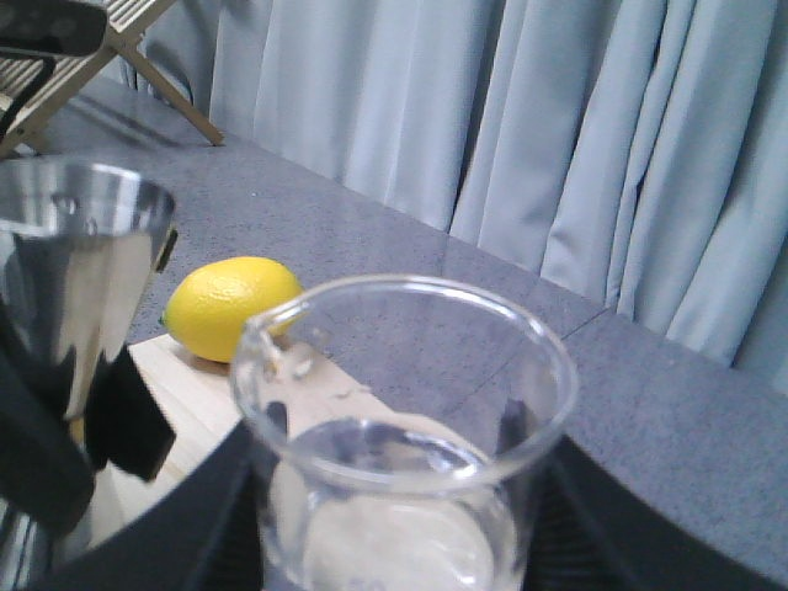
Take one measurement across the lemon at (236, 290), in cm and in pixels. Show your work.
Real size ≈ 7.5 cm
Endpoints: (181, 344), (270, 258)
Size in pixels = √((270 − 181)² + (344 − 258)²) = 124 px
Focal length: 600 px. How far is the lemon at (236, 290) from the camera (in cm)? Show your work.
Distance = focal length × real size ÷ size in pixels = 600 × 7.5 ÷ 124 = 36.3 cm
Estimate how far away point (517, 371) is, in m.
0.107
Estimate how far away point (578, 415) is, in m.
0.440
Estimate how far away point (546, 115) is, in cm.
61.5
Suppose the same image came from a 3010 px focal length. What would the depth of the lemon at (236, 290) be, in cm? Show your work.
Distance = focal length × real size ÷ size in pixels = 3010 × 7.5 ÷ 124 = 182.1 cm
